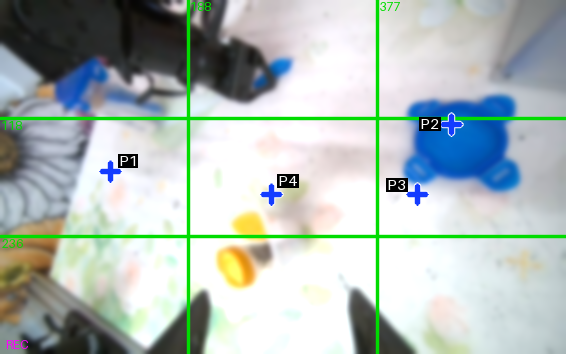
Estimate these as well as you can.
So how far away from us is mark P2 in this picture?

~9.3 inches.

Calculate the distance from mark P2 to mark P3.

~3.4 inches.

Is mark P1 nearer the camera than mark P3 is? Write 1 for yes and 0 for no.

0

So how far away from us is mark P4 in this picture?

~12.4 inches.

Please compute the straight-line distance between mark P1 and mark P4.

~16.8 inches.

